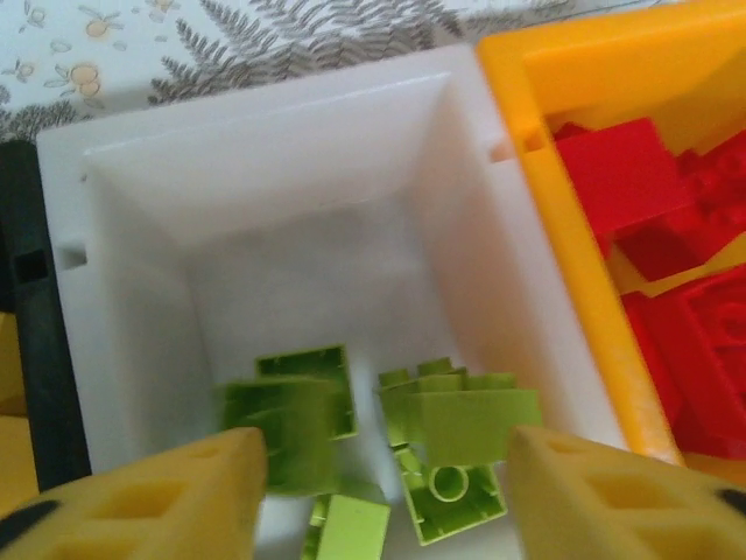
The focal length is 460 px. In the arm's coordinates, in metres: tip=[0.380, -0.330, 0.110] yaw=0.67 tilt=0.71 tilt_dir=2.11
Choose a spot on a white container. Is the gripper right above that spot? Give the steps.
White container: pixel (293, 153)
Spot straight below the gripper: (363, 427)
Error right in the image ≈ -0.025 m
Error up in the image ≈ 0.083 m
Image right, in the arm's axes = (cos(yaw), sin(yaw)) = (cos(0.67), sin(0.67)) = (0.784, 0.621)
Image up, in the arm's axes = (-sin(yaw), cos(yaw)) = (-0.621, 0.784)
Move = error right · image right + error up · image up = -0.025 · (0.784, 0.621) + 0.083 · (-0.621, 0.784) = (-0.071, 0.050) m
New position = tip + move = (0.380, -0.330) + (-0.071, 0.050) = (0.309, -0.280) m
Distance to move = √((-0.071)² + 0.050²) = 0.087 m
Lined up (within 0.02 m)? 0.087 ≥ 0.02, so no
